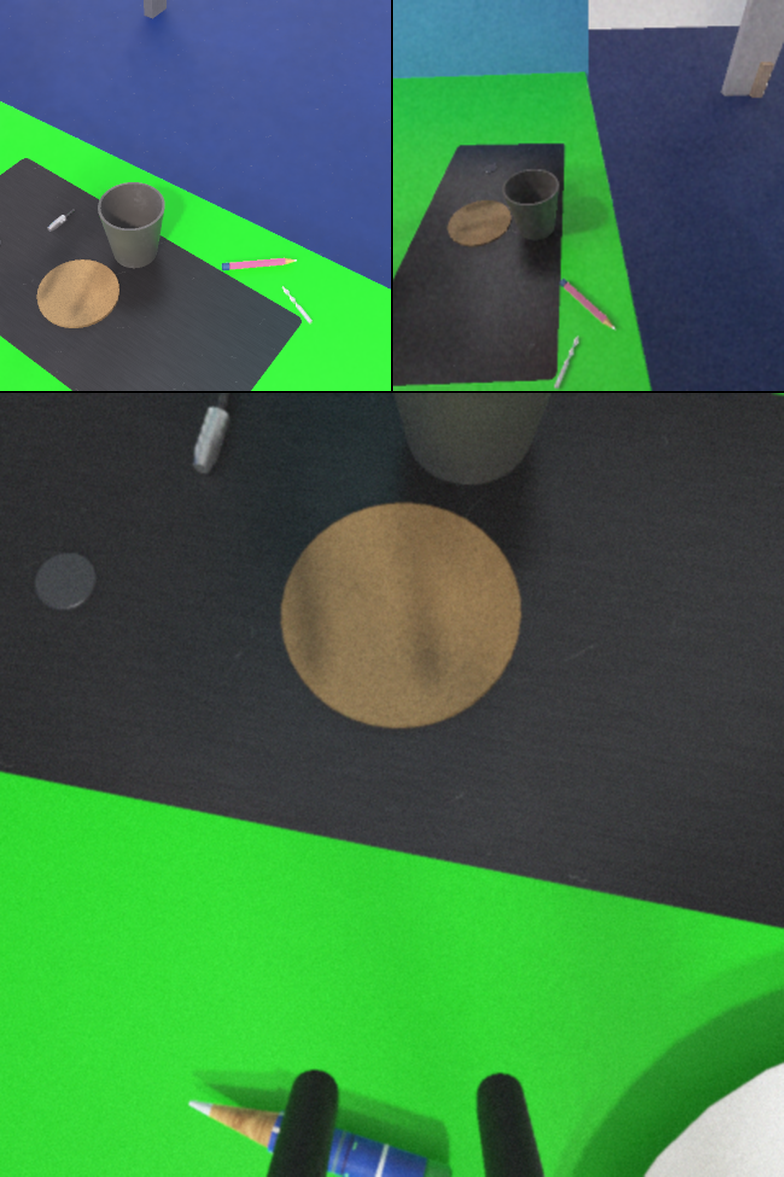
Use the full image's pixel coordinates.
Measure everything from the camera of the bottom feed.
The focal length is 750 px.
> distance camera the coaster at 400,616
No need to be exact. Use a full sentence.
In this image, the depth of the coaster at 400,616 is roughly 30 cm.
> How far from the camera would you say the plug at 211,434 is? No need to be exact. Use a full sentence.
In camera coordinates, the plug at 211,434 has a depth of 31 cm.
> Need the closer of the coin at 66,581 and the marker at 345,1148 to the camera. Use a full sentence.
In this photo, of the coin at 66,581 and the marker at 345,1148, the one closer to the camera is the marker.
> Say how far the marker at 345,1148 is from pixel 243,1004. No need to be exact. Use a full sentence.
The distance of the marker at 345,1148 from pixel 243,1004 is about 6 cm.
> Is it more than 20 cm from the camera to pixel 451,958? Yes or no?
yes
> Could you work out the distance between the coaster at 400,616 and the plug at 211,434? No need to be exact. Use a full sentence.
The estimated distance from the plug at 211,434 to the coaster at 400,616 is 11 cm.
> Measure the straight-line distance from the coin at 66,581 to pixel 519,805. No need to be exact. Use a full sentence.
Between the coin at 66,581 and pixel 519,805, the distance is 21 cm.
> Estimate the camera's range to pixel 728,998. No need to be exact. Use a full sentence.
In camera coordinates, pixel 728,998 has a depth of 26 cm.
